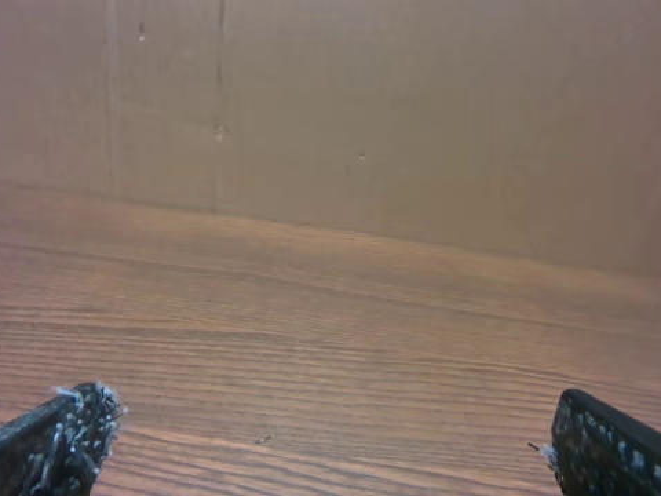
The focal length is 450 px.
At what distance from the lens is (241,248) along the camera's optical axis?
55.3 centimetres

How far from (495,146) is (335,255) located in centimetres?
25.4

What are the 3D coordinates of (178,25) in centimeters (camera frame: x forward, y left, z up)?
(54.6, 18.6, 27.2)

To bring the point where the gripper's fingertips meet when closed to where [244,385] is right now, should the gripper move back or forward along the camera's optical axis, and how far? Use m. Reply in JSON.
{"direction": "forward", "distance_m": 0.253}

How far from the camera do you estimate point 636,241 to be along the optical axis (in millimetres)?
619

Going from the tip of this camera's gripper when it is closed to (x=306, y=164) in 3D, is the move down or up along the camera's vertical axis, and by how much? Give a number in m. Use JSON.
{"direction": "up", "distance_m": 0.147}

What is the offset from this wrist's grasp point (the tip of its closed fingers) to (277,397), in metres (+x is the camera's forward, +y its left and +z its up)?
(0.245, 0.042, -0.079)

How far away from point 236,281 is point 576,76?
0.476m

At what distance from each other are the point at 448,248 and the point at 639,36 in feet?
1.116

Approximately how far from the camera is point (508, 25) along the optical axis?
521 millimetres

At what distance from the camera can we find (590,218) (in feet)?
2.000

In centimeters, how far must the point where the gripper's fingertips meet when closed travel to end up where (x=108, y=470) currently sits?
24.5

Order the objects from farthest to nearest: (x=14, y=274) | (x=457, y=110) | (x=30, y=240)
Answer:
1. (x=457, y=110)
2. (x=30, y=240)
3. (x=14, y=274)

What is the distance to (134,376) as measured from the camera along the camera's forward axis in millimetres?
342

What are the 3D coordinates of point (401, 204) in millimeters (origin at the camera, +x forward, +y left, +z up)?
(620, -99, 60)

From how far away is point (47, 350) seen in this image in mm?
355

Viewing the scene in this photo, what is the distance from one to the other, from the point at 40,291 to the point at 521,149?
1.874ft

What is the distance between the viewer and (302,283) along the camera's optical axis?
19.50 inches

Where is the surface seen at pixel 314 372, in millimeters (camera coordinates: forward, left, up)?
(370, 13, -103)

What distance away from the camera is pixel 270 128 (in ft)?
1.937

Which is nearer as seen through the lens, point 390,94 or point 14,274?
point 14,274

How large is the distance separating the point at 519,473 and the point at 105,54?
63.3 centimetres

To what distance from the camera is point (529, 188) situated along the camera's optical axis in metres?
0.598

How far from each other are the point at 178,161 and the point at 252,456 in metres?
0.441

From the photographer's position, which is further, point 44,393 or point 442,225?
point 442,225

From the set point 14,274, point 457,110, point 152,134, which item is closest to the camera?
point 14,274

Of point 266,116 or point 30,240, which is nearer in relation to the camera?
point 30,240
